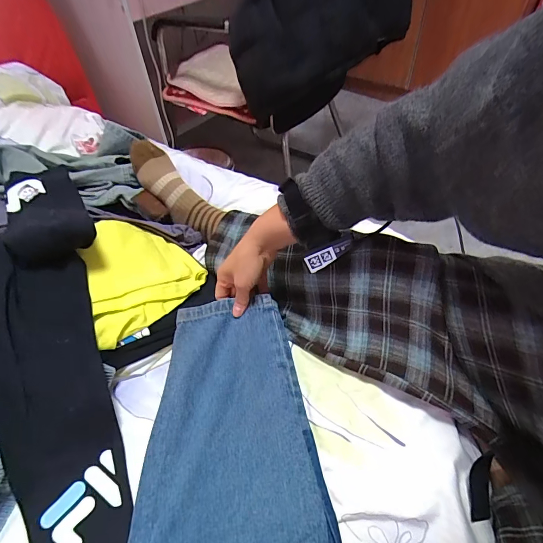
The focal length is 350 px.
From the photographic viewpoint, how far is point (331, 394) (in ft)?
1.492

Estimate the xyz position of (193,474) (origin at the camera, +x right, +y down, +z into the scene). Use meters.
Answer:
(-0.086, 0.225, 0.372)

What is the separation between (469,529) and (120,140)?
2.809 feet

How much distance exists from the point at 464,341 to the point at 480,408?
0.074 metres

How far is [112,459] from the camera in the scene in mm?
406

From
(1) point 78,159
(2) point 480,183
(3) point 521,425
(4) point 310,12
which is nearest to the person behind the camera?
(2) point 480,183

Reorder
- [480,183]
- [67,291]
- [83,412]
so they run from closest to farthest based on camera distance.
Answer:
[480,183] → [83,412] → [67,291]

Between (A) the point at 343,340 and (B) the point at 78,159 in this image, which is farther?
(B) the point at 78,159

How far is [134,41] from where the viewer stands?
1127 mm

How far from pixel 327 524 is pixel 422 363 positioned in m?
0.208

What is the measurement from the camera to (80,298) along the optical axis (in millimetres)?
478

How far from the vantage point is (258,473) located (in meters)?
0.381

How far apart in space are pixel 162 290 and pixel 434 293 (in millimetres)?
375

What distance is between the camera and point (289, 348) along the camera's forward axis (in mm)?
489

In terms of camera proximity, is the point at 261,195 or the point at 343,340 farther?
the point at 261,195

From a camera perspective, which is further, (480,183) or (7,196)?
(7,196)

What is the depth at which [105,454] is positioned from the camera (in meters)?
0.407

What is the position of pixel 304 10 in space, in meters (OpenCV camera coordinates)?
(0.085, -0.660, 0.959)

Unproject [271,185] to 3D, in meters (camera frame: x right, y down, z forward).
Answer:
(0.001, -0.176, 0.754)

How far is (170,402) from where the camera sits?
429 millimetres

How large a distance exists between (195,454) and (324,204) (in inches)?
12.53

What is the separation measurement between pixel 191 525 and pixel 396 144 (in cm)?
43.4

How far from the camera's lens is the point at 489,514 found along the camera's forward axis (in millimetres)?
358
